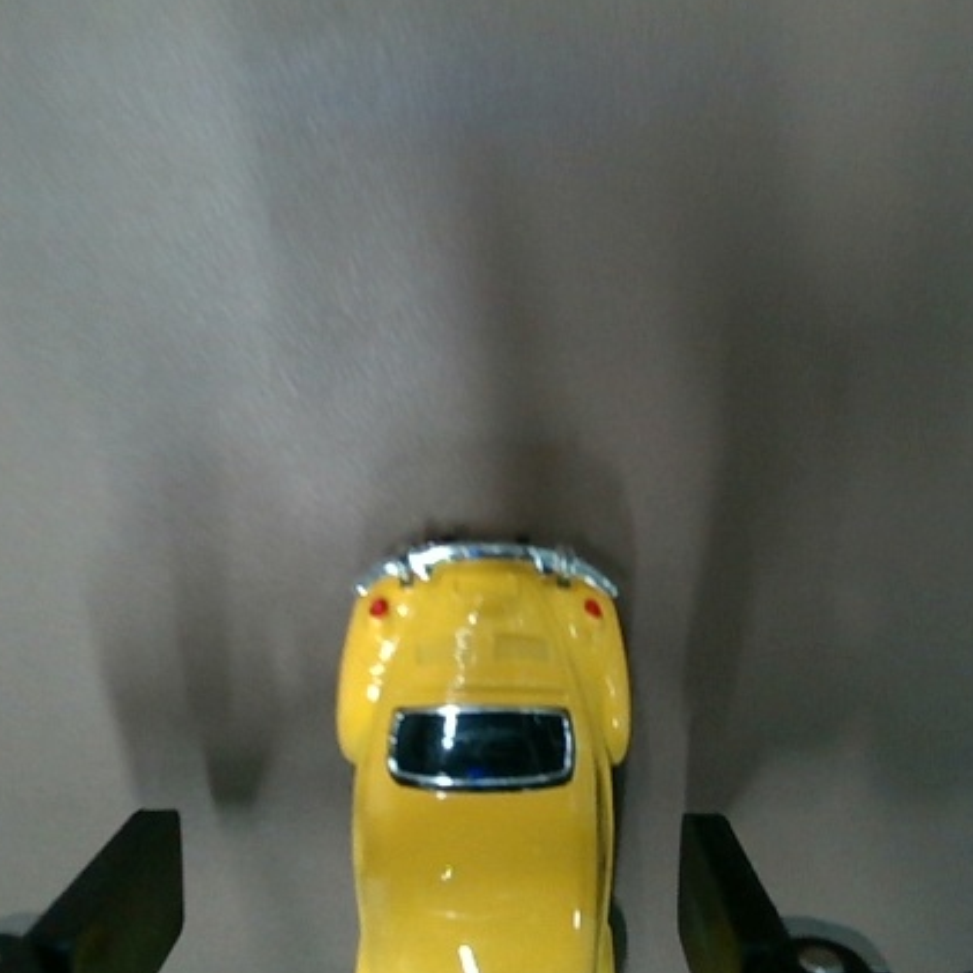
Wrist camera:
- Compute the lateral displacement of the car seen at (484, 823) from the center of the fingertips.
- 1.0cm to the right, roughly.
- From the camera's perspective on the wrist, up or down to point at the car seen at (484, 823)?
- Up, toward the car seen at (484, 823).
